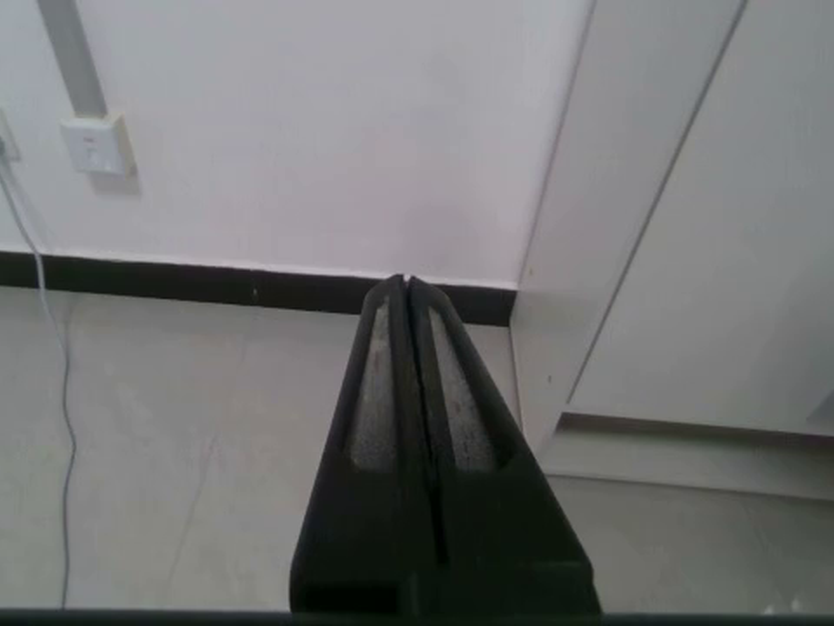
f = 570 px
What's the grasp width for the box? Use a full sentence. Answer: For the box, the width is 7.1 cm.
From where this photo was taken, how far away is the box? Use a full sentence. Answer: The picture puts the box at a depth of 63.1 cm.
